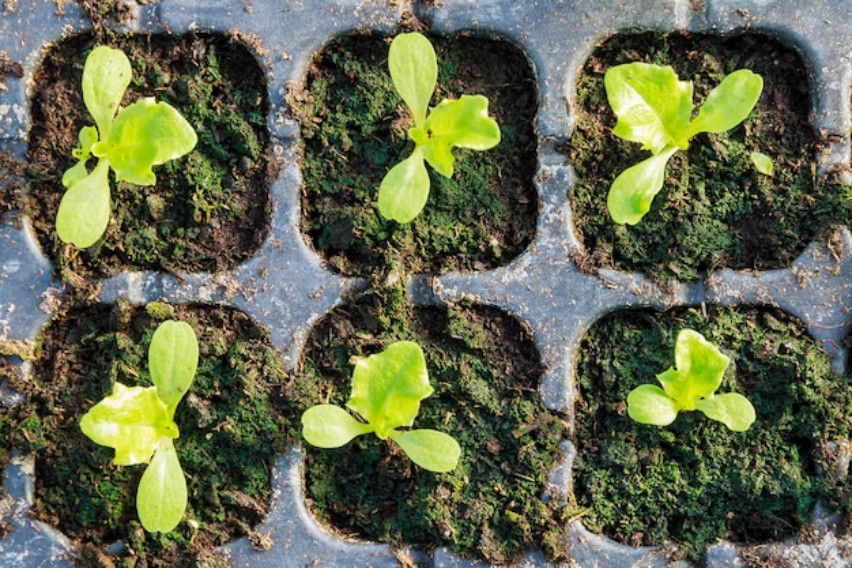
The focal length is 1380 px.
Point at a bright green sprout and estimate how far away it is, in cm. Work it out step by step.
Pixel: (151, 424)
Edges: (143, 525), (162, 323)
Apparent span = sqrt((162 - 143)^2 + (525 - 323)^2) = 203 px
Physical span: about 3.2 cm
Distance = focal length * physical span / apparent span = 1380 * 3.2 / 203 = 21.8 cm
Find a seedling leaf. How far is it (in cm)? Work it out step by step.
Pixel: (391, 387)
Edges: (372, 424), (413, 342)
Apparent span = sqrt((413 - 372)^2 + (424 - 342)^2) = 92 px
Physical span: about 1.4 cm
Distance = focal length * physical span / apparent span = 1380 * 1.4 / 92 = 21.0 cm
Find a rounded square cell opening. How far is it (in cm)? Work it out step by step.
Pixel: (708, 169)
Edges: (572, 164), (841, 194)
Apparent span = sqrt((841 - 572)^2 + (194 - 164)^2) = 271 px
Physical span: about 4.5 cm
Distance = focal length * physical span / apparent span = 1380 * 4.5 / 271 = 22.9 cm
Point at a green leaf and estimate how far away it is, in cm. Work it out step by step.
Pixel: (144, 140)
Edges: (109, 161), (185, 119)
Apparent span = sqrt((185 - 109)^2 + (161 - 119)^2) = 87 px
Physical span: about 1.4 cm
Distance = focal length * physical span / apparent span = 1380 * 1.4 / 87 = 22.2 cm
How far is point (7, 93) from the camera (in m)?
0.227
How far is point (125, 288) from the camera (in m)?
0.227
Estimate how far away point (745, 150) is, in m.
0.226
